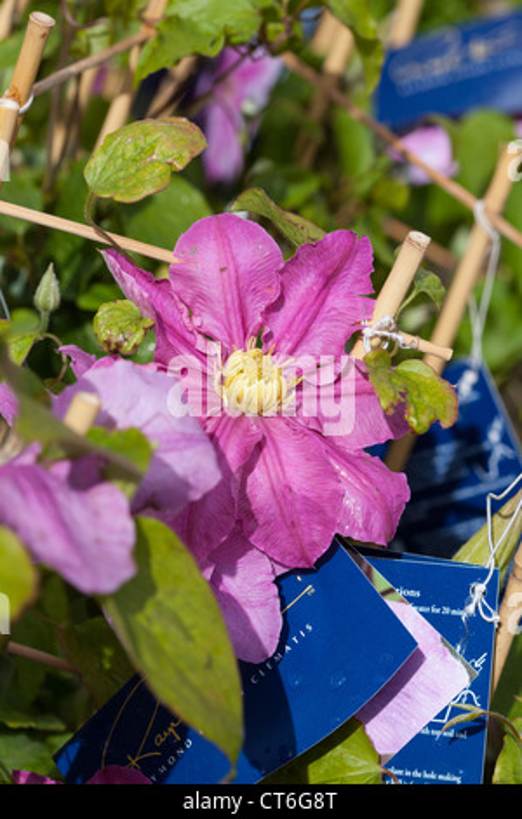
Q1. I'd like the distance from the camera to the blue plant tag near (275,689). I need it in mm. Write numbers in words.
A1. three hundred eighty-six millimetres

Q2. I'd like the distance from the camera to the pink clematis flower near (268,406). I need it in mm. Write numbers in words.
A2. three hundred eighty-eight millimetres

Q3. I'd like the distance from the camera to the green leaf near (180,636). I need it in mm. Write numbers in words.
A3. three hundred twenty-three millimetres

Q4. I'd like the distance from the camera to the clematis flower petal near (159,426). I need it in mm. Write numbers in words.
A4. three hundred thirty-seven millimetres

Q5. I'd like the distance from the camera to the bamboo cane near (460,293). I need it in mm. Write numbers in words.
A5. four hundred eighty-eight millimetres

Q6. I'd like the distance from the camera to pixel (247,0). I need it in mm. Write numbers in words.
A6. four hundred sixty-one millimetres

